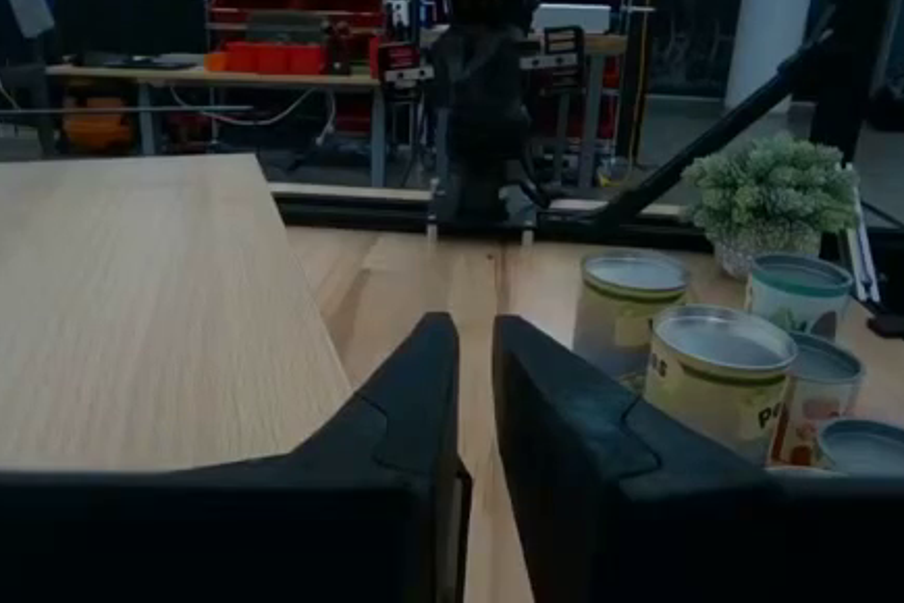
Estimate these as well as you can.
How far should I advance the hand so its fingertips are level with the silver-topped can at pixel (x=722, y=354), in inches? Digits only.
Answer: 7.5
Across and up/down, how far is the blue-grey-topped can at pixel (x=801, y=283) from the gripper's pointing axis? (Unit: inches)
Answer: right: 9.6; down: 5.2
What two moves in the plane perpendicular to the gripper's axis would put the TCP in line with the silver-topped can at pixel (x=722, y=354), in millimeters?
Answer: right: 133; down: 110
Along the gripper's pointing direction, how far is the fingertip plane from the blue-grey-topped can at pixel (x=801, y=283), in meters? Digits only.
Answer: 0.321
